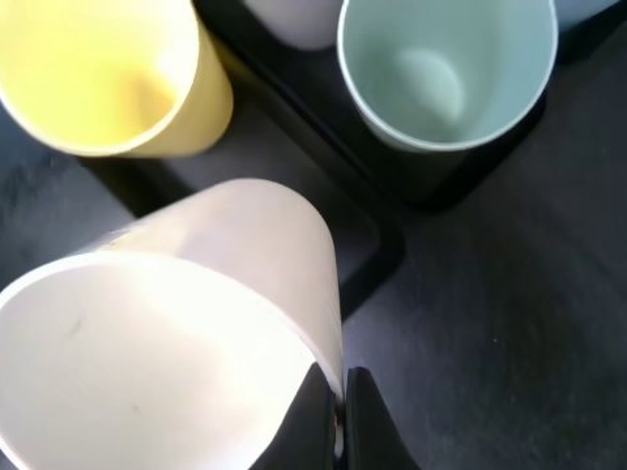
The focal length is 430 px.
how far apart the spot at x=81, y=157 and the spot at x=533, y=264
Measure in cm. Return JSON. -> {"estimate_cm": 25.9}
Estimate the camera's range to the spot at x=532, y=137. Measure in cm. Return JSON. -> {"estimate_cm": 22.6}
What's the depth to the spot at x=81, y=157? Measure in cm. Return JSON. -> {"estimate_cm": 24.6}
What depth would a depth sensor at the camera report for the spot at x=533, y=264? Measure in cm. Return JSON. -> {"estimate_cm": 23.0}
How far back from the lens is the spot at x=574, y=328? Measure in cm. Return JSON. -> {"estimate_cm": 23.0}
